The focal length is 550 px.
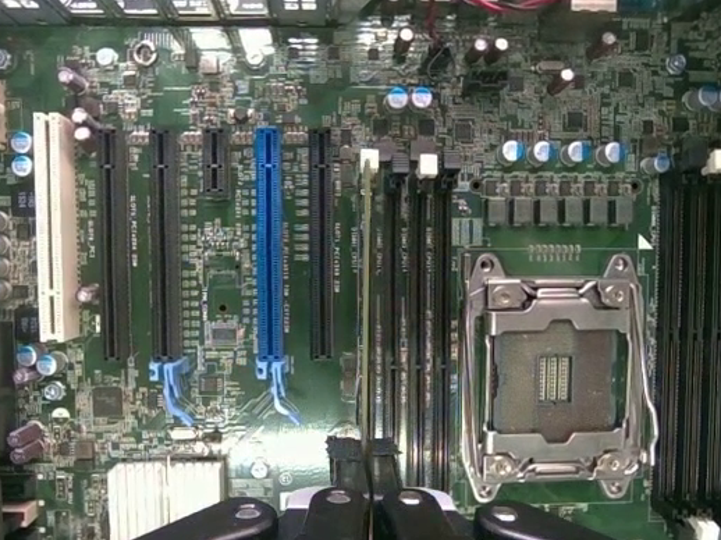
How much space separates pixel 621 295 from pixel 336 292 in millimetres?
117

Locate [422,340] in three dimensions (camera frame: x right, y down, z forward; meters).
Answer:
(0.025, 0.029, 0.225)

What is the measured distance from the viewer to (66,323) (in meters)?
0.206

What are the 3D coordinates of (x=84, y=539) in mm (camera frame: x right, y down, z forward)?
(-115, 112, 219)

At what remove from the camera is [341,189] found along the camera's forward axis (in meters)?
0.223

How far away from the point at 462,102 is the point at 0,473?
24.2 cm

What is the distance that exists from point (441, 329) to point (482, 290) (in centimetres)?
2.3

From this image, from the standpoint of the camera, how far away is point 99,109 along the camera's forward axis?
0.215 metres

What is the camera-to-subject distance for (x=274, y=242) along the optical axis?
0.709 feet

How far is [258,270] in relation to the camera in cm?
21.6

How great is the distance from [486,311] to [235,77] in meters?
0.138

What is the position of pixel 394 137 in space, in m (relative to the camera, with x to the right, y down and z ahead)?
(0.014, -0.054, 0.224)

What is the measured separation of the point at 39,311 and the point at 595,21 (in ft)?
0.771

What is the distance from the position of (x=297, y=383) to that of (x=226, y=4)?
14.9 cm

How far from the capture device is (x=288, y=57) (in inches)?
8.70

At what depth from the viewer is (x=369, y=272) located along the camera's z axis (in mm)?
224

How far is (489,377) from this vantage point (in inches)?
8.91

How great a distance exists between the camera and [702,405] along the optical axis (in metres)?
0.234
